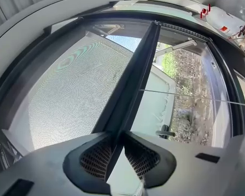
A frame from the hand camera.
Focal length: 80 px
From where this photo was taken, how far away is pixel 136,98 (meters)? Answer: Its depth is about 0.123m.
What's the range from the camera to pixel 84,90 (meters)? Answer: 0.378m from the camera.
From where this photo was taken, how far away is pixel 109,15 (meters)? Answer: I'd estimate 0.335m.
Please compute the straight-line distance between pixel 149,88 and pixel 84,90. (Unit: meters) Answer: My estimate is 0.384m.
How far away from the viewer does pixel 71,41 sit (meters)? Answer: I'd estimate 0.397m.
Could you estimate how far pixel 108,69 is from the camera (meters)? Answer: Depth: 0.451m.
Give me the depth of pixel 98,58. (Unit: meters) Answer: Looks like 0.450m.
